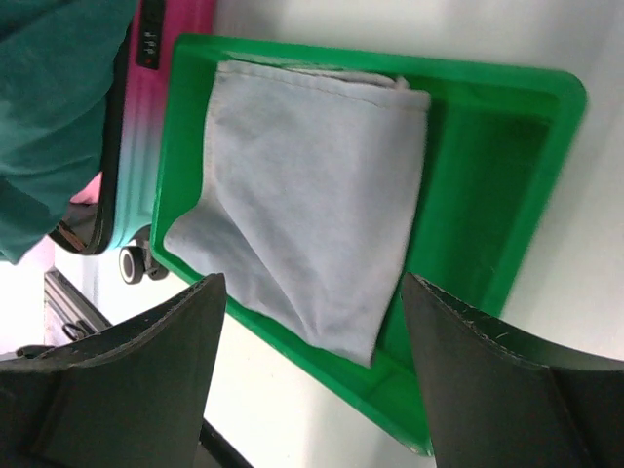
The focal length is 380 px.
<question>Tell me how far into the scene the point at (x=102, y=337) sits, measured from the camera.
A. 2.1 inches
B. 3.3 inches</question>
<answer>B</answer>
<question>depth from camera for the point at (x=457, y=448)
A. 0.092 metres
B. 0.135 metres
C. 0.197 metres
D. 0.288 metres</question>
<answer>A</answer>
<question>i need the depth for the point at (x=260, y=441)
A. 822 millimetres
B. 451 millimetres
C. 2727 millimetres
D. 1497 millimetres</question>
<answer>B</answer>
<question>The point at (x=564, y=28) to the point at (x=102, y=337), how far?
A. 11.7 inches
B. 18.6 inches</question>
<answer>A</answer>
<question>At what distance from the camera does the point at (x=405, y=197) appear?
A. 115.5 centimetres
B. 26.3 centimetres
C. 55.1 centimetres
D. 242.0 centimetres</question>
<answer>B</answer>
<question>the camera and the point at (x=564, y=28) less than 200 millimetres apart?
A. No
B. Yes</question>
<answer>A</answer>
